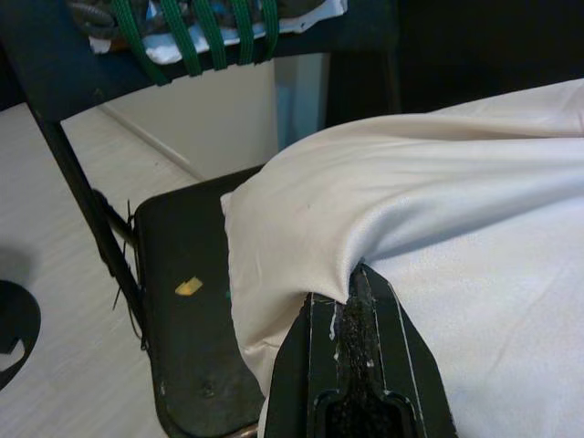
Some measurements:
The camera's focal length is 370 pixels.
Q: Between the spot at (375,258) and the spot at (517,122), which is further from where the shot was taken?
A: the spot at (517,122)
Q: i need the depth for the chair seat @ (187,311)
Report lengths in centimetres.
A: approx. 44.9 cm
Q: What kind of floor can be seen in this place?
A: The floor is pale and looks like light wood or laminate.
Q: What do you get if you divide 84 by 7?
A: 12
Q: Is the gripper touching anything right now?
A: Yes, the tip of the gripper is at a fold of white cloth and seems to be holding it.
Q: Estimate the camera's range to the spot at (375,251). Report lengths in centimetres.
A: approx. 10.4 cm
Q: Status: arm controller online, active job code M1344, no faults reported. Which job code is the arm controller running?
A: The active job code is M1344.
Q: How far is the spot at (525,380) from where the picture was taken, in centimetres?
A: approx. 9.3 cm
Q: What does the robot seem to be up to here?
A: It seems to be handling a piece of white fabric at a chair.
